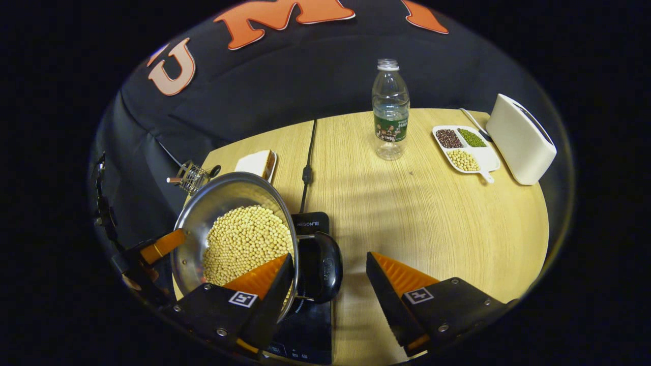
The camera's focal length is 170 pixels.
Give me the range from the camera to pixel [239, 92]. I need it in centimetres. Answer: 39.3
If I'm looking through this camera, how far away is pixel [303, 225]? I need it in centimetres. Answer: 24.5
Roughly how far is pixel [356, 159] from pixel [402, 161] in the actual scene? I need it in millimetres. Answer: 104
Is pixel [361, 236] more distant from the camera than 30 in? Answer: nope
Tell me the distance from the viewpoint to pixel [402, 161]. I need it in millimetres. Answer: 326
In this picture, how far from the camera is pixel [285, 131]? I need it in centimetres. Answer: 49.0
